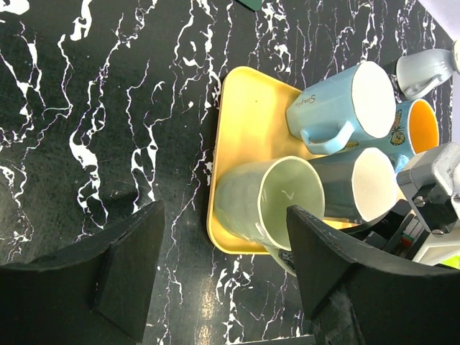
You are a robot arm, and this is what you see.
How much more forward travel do the fingers need to be level with the yellow tray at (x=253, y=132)? Use mm. Tell me briefly.
About 184 millimeters, forward only.
How much more forward travel do the fingers need to be level with the butterfly mug at (x=417, y=115)? Use mm. Tell me briefly.
About 229 millimeters, forward only.
State the lateral offset of the butterfly mug at (x=417, y=115) with respect to the gripper tips. Use mm. Tell me briefly.
Roughly 257 millimeters to the right.
Is the yellow tray on the gripper's right or left side? Tell me briefly.
Right!
